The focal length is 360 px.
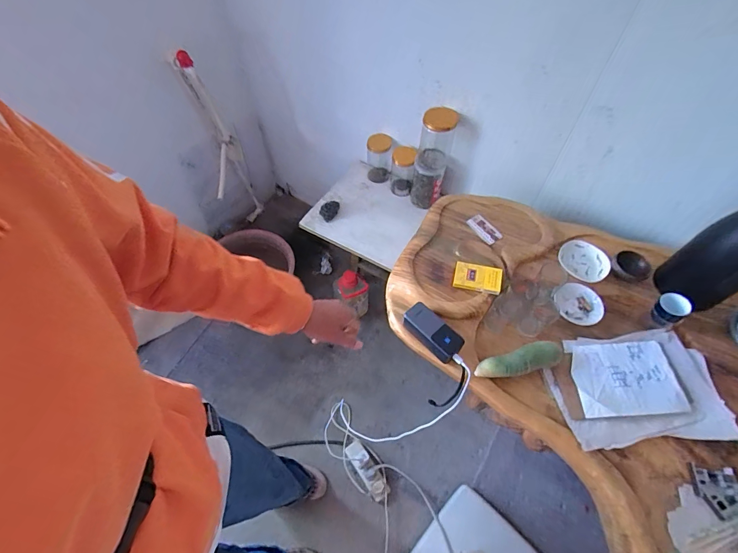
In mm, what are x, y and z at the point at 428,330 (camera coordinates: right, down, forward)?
(122, 111, 748)

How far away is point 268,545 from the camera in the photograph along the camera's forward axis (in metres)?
1.05

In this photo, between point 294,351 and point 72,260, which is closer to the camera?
point 72,260

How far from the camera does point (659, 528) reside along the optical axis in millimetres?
624

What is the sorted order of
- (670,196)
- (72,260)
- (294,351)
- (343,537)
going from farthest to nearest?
(294,351), (343,537), (670,196), (72,260)

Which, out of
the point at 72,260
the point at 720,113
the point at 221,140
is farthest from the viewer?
the point at 221,140

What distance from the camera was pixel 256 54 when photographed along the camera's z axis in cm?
128.4

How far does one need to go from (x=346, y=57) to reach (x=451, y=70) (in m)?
0.36

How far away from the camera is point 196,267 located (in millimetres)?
419

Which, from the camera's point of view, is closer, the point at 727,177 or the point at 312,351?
the point at 727,177

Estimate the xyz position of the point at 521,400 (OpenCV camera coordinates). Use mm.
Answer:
(309, 251, 740)

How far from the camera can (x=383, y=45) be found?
97.5 cm

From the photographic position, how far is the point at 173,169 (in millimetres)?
1367

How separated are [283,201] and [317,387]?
0.98 m

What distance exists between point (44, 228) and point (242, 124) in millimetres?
1489

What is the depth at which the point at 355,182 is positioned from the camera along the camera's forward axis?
1.34 m

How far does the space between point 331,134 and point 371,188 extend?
0.27m

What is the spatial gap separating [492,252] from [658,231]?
45.5 cm

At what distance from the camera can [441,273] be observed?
33.70 inches

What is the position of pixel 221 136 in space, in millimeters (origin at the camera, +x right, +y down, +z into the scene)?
(-549, -518, 1351)

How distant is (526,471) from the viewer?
1212 millimetres

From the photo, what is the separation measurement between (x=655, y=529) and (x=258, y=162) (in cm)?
172.6

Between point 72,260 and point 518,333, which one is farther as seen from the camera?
point 518,333
